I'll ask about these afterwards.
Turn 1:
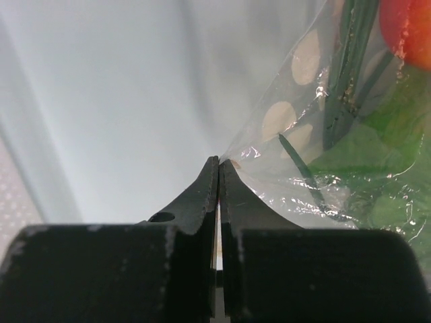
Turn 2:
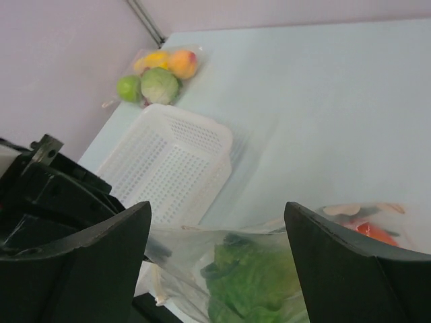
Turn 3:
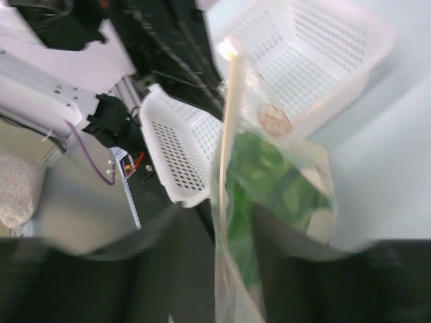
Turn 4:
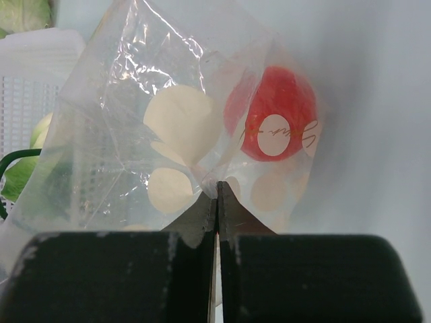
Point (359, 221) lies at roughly 0.240 m from the camera.
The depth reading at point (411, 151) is 0.218 m.
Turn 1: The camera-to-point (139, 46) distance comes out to 0.216 m.
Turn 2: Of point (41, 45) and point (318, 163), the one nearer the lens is point (318, 163).
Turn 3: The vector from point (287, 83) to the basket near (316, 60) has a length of 0.060 m.
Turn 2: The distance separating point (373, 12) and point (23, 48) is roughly 0.833 m.
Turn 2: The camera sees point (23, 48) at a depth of 0.681 m.
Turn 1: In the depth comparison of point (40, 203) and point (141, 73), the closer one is point (141, 73).
